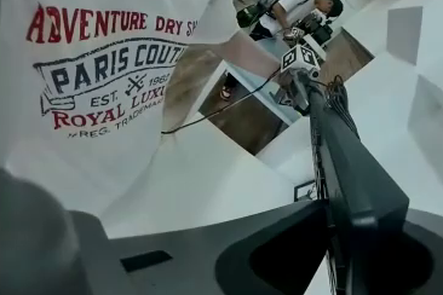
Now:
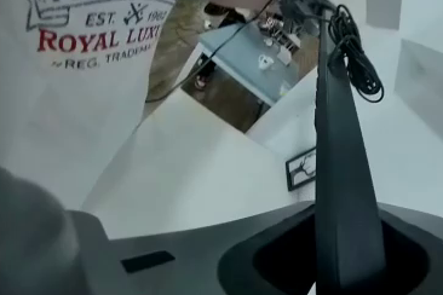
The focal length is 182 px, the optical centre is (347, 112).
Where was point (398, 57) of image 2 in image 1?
[414, 92]
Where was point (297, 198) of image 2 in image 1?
hidden
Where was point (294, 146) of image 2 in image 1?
[303, 174]
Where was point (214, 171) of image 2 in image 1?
[225, 193]
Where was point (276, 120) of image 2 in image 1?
[291, 143]
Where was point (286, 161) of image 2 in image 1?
[295, 186]
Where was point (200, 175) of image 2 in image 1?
[211, 197]
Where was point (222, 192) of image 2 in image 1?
[230, 214]
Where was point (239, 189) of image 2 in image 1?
[246, 211]
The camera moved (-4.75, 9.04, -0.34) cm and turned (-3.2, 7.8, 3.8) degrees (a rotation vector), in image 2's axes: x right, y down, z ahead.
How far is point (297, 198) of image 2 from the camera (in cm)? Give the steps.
Match in image 1: hidden, so can't triangulate
Depth ≈ 69.1 cm
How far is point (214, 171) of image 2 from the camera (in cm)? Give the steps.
Match in image 1: (225, 193)
Lens distortion: too large to triangulate
Depth ≈ 47.2 cm
